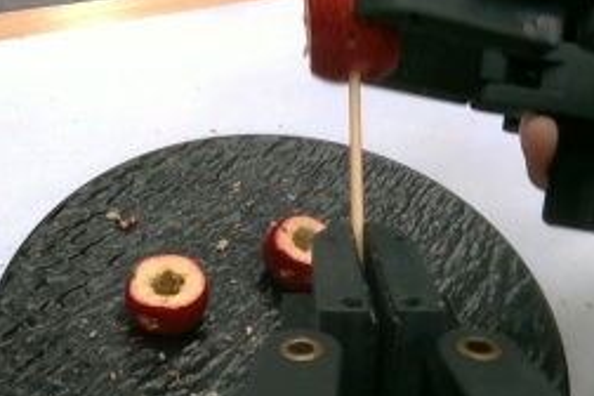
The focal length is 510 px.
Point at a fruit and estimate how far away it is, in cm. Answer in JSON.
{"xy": [166, 295], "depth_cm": 18.4}
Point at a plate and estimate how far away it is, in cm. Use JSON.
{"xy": [76, 373], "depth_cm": 16.7}
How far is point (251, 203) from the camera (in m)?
0.243
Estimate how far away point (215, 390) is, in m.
0.176
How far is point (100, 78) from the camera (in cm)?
32.8
